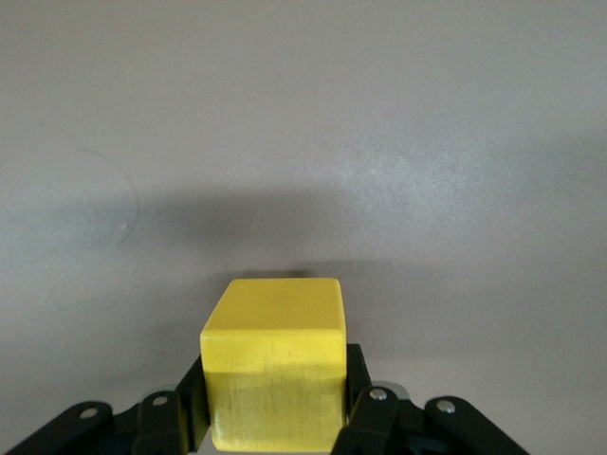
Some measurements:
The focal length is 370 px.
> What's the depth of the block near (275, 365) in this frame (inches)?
4.7 inches
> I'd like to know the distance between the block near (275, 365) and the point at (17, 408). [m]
0.176 metres
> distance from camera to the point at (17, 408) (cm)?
19.9 centimetres
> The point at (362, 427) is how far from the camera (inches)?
3.7 inches
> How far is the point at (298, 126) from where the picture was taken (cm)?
18.7 centimetres
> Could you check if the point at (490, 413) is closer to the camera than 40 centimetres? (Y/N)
Y
